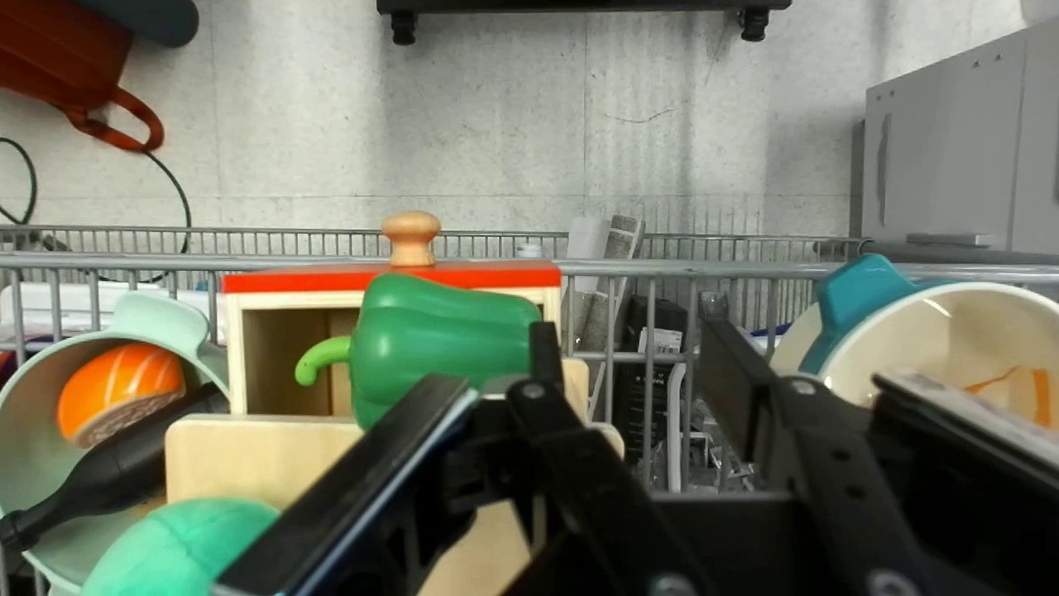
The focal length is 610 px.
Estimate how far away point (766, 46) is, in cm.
95.6
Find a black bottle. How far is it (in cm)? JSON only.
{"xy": [116, 478], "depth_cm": 25.5}
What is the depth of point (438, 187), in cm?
98.5
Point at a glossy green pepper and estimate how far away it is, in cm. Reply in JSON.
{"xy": [435, 328], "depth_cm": 17.3}
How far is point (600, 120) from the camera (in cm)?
97.2
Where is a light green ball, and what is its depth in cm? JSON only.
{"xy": [182, 545], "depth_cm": 15.3}
